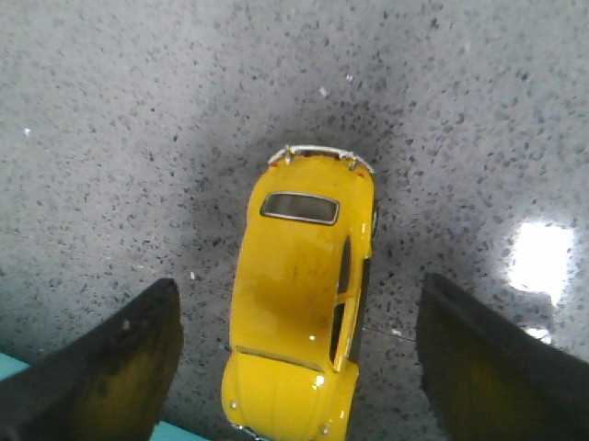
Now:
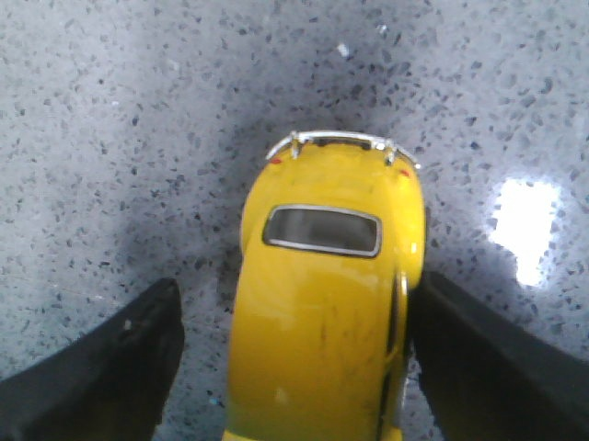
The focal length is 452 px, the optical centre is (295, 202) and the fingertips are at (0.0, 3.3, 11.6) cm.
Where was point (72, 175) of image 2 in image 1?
[127, 176]
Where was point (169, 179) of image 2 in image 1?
[197, 180]
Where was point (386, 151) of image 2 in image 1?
[349, 160]
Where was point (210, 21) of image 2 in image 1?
[232, 70]
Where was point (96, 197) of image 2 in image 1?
[143, 193]
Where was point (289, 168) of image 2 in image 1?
[282, 169]
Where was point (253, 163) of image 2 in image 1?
[258, 168]
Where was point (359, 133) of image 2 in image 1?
[331, 148]
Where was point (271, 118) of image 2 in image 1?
[271, 137]
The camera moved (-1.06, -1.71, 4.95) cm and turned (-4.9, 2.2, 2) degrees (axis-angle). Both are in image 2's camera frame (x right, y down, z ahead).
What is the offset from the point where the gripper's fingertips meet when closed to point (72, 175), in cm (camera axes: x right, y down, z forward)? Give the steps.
Same point in image 1: (127, 176)
Lens distortion: small
Corrected for the turn = (127, 176) rotated by (4.9, -2.2, -2) degrees = (104, 143)
Shift in x = 104 − 72 = 32 px
Pixels from centre = 104 − 295 = -191 px
Depth = (focal length × move right − pixels from centre × move ahead) / shift = (452 × (-1.06) − (-191) × 4.95) / 32 = (-479.12 − (-945.45)) / 32 = 466.33 / 32 = 14.6 cm
Right of the camera = (x − centre x) × depth / focal length = (72 − 295) × 14.6 / 452 = -7.2 cm
Down from the camera = (y − centre y) × depth / focal length = (175 − 202) × 14.6 / 452 = -0.9 cm
Offset = (right, down, depth) − fingertips = (-7.2, -0.9, 14.6) − (0.0, 3.3, 11.6) = (-7.2, -4.2, 3.0) cm
Is that point where the fingertips would close? no
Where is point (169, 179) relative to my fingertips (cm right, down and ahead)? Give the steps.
Same point in image 1: (197, 180)
Lens distortion: small
Corrected for the turn = (197, 180) rotated by (4.9, -2.2, -2) degrees = (176, 144)
Shift in y = 144 − 179 = -35 px
Pixels from centre = 144 − 202 = -58 px
Depth = (focal length × move down − pixels from centre × move ahead) / shift = (452 × (-1.71) − (-58) × 4.95) / (-35) = (-772.92 − (-287.1)) / (-35) = -485.82 / (-35) = 13.9 cm
Right of the camera = (x − centre x) × depth / focal length = (169 − 295) × 13.9 / 452 = -3.9 cm
Down from the camera = (y − centre y) × depth / focal length = (179 − 202) × 13.9 / 452 = -0.7 cm
Offset = (right, down, depth) − fingertips = (-3.9, -0.7, 13.9) − (0.0, 3.3, 11.6) = (-3.9, -4.0, 2.3) cm
Is that point where the fingertips would close? no
